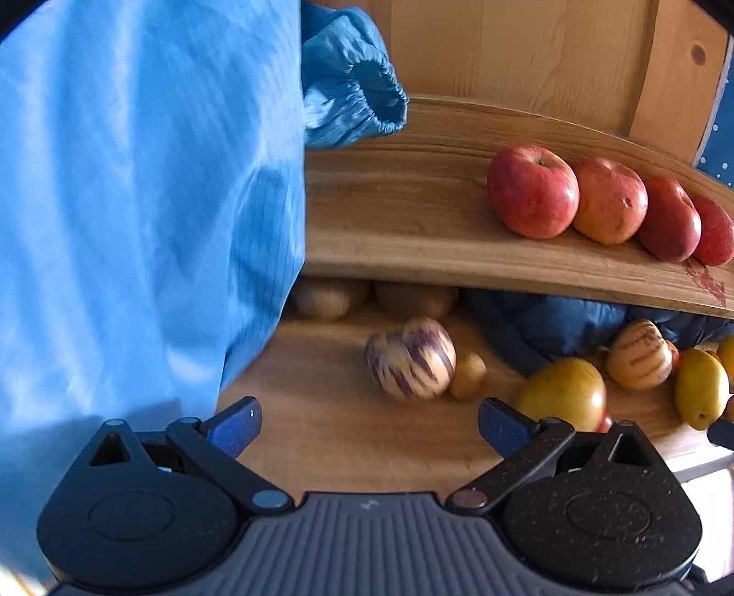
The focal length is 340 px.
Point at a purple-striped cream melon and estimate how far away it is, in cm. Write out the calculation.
Pixel: (410, 360)
Edge pixels: (374, 377), (454, 348)
Span in pixels = sqrt((454 - 374)**2 + (377 - 348)**2) = 85 px
Actual span ~ 5.1 cm
Distance from the camera = focal length * actual span / span in pixels = 340 * 5.1 / 85 = 20.4 cm
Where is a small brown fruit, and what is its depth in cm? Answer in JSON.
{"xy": [467, 377], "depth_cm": 20.6}
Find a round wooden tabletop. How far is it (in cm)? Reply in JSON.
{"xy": [330, 426], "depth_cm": 20.4}
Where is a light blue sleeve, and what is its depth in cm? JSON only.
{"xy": [138, 206], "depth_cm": 11.1}
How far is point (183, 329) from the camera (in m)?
0.164
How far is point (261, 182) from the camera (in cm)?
15.1
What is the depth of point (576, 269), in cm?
19.9
